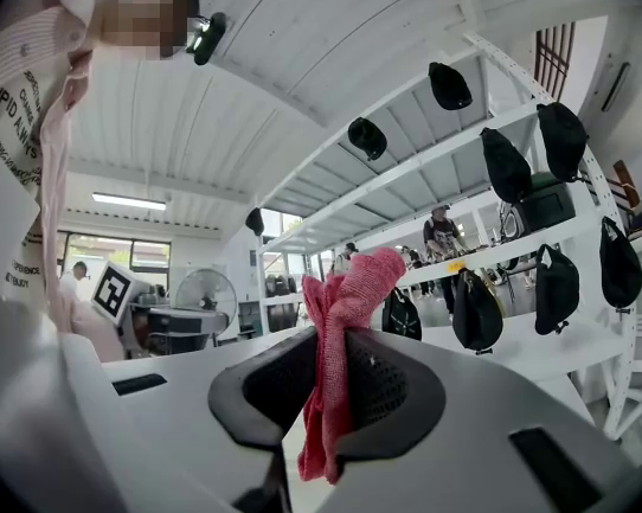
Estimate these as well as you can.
Operator: What is the distance between the camera and the pink cloth at 346,293?
A: 0.3 feet
B: 0.7 feet
C: 1.3 feet
D: 0.2 feet
Robot: A: 0.3 feet
Operator: How far is the spot at pixel 249,260 from where the picture was taken?
A: 10.3 feet
B: 33.4 feet
C: 22.6 feet
D: 15.3 feet
Robot: D: 15.3 feet
Operator: Distance from camera to the spot at pixel 276,290 minus distance to the spot at pixel 334,235: what is it?
A: 5.1 feet
B: 11.1 feet
C: 24.0 feet
Robot: B: 11.1 feet
Operator: Identify whichever of the spot at pixel 290,267 and the spot at pixel 347,356 lies farther from the camera.
A: the spot at pixel 290,267
B: the spot at pixel 347,356
Robot: A: the spot at pixel 290,267
Operator: Which object, the spot at pixel 230,206 or the spot at pixel 243,324, has more distance to the camera?
A: the spot at pixel 243,324
B: the spot at pixel 230,206
Robot: A: the spot at pixel 243,324
